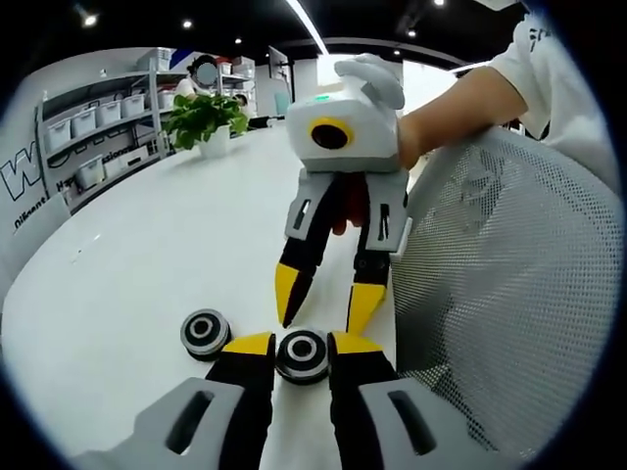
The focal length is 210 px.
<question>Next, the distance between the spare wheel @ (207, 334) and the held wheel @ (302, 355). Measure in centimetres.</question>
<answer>About 7.3 centimeters.</answer>
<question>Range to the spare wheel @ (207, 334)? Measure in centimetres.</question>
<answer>About 13.0 centimeters.</answer>
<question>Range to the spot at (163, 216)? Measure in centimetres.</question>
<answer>About 33.9 centimeters.</answer>
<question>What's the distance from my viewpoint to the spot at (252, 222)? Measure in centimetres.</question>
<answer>About 30.1 centimeters.</answer>
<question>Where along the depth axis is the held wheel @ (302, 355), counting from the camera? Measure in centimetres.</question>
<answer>About 12.6 centimeters.</answer>
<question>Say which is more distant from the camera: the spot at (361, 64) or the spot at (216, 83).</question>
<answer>The spot at (216, 83).</answer>
